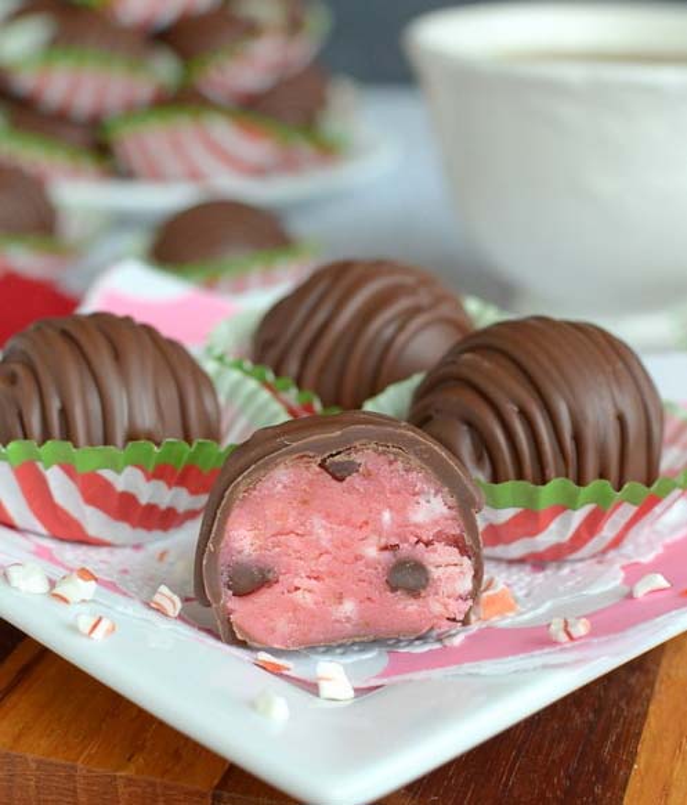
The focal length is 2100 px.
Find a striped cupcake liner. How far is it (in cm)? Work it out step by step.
Position in the image: (212, 145)
Edges: (109, 140), (336, 151)
Size in the image = √((336 - 109)² + (151 - 140)²) = 227 px
Real size ≈ 4.8 cm
Distance from the camera = focal length · real size / size in the image = 2100 · 4.8 / 227 = 44.4 cm
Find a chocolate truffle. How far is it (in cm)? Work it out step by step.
Position in the image: (340, 535)
Edges: (196, 552), (476, 522)
Size in the image = √((476 - 196)² + (552 - 522)²) = 282 px
Real size ≈ 3.6 cm
Distance from the camera = focal length · real size / size in the image = 2100 · 3.6 / 282 = 26.8 cm
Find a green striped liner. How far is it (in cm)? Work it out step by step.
Position in the image: (217, 115)
Edges: (107, 121), (339, 143)
Size in the image = √((339 - 107)² + (143 - 121)²) = 233 px
Real size ≈ 4.9 cm
Distance from the camera = focal length · real size / size in the image = 2100 · 4.9 / 233 = 44.2 cm
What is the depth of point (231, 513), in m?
0.264
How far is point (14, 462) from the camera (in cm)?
28.4
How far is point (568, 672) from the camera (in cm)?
25.7
